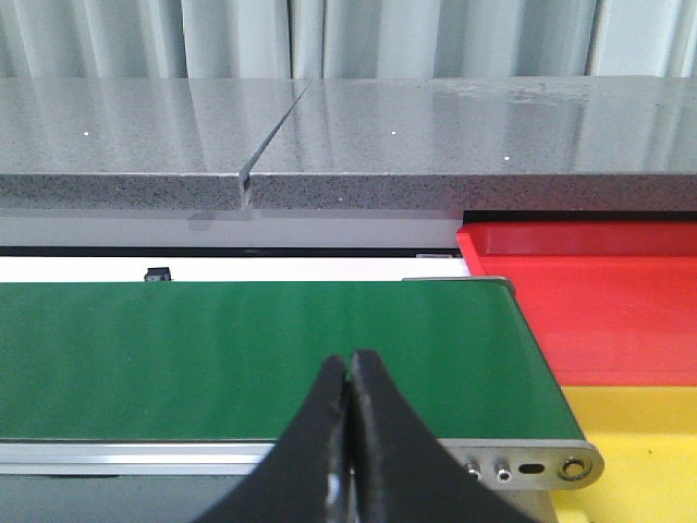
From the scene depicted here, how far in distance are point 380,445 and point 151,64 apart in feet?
3.947

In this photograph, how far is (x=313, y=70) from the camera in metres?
1.096

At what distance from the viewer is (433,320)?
0.339m

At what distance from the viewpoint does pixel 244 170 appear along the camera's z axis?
0.535 meters

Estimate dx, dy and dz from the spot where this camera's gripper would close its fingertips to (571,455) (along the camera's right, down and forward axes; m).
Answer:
(0.100, 0.063, 0.130)

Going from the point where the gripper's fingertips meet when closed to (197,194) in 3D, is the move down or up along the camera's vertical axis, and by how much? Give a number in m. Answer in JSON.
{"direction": "up", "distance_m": 0.086}

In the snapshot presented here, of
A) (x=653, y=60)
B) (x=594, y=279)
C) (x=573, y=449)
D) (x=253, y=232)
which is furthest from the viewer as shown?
(x=653, y=60)

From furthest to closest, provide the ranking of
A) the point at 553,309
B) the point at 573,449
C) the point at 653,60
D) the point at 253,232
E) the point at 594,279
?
the point at 653,60
the point at 253,232
the point at 594,279
the point at 553,309
the point at 573,449

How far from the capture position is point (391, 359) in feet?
1.002

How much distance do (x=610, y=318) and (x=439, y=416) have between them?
263 mm

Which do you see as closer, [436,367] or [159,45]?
[436,367]

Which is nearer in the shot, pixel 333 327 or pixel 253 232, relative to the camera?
pixel 333 327

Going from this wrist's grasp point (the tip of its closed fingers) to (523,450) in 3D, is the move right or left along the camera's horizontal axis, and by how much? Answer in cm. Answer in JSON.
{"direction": "right", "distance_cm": 7.8}

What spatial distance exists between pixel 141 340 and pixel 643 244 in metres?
0.483

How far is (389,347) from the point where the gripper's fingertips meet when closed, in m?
0.202

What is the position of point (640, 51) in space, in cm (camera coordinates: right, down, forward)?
(57.2, -38.1, 104.7)

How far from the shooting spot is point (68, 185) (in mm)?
540

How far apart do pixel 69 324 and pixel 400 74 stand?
3.031ft

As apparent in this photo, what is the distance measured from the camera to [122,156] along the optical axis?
1.922ft

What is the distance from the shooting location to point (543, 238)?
0.549 meters

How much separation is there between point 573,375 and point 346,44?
899 mm

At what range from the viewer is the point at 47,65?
1.146 metres

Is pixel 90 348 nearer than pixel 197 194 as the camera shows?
Yes

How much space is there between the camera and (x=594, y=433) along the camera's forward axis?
0.339m

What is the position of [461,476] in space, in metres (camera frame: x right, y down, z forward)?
(0.015, 0.029, 0.069)

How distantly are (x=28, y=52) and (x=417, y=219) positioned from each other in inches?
39.05

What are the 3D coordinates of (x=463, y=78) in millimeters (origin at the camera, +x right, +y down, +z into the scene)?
(231, -331, 1052)
